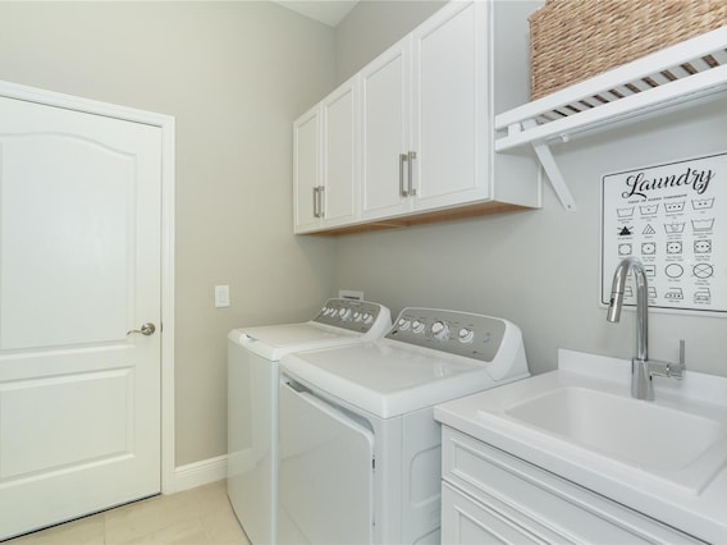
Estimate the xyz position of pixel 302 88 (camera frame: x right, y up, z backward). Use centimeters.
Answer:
(-41, 124, -258)

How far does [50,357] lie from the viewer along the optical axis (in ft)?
6.08

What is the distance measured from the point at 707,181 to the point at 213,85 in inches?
92.9

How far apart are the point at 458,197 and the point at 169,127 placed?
1703 mm

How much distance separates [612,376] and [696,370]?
0.22 meters

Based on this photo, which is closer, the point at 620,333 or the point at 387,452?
the point at 387,452

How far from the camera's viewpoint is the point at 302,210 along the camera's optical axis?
237cm

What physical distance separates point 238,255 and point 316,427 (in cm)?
141

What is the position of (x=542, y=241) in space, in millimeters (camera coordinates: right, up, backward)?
(683, 120, -1469)

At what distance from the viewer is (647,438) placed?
104 cm

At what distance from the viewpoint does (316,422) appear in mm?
1238

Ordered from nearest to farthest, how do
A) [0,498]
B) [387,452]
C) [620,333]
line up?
1. [387,452]
2. [620,333]
3. [0,498]

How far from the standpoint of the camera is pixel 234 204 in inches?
91.9

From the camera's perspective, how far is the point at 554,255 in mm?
1428

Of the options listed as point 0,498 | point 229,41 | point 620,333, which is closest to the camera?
point 620,333

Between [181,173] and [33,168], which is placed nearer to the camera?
[33,168]

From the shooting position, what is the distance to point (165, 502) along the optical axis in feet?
6.73

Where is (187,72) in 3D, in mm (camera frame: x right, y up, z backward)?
(-1009, 1147, -2182)

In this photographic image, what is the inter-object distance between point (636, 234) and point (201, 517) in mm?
2276

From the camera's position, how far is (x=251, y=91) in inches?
93.9

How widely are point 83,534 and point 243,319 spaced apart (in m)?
1.25

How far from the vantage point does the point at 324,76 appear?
269 cm

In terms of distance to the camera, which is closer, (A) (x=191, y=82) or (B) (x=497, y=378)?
(B) (x=497, y=378)
